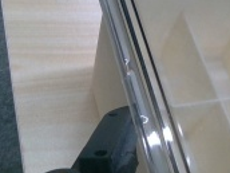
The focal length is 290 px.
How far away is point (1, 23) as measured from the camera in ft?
3.24

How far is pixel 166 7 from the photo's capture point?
0.573 feet

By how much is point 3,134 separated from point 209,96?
2.478 ft

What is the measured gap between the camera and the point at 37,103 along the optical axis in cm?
18.5

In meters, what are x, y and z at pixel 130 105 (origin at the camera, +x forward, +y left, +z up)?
(0.090, -0.005, -0.006)

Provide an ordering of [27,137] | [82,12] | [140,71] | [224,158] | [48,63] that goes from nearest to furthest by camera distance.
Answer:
[140,71], [224,158], [27,137], [48,63], [82,12]

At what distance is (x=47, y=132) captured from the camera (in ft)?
0.58

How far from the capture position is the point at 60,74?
0.651 ft

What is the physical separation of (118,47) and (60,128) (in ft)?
0.27

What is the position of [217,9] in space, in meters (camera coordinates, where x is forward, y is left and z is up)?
(0.187, -0.068, 0.051)

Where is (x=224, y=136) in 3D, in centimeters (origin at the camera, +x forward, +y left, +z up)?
(15.0, -6.0, -2.7)

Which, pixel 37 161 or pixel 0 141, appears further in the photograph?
pixel 0 141

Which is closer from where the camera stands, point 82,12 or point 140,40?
point 140,40

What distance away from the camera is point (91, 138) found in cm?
8.1

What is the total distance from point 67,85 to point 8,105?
28.28 inches

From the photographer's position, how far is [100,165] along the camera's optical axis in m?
0.07

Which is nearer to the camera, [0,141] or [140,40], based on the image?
[140,40]

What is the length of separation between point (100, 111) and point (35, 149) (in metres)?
0.04

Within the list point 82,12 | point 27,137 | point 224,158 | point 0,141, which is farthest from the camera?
point 0,141

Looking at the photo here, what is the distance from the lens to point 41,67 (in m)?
0.20

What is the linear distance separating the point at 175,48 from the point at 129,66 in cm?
8.7

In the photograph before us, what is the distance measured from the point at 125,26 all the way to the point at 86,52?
0.314 ft

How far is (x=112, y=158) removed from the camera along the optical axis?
71 millimetres
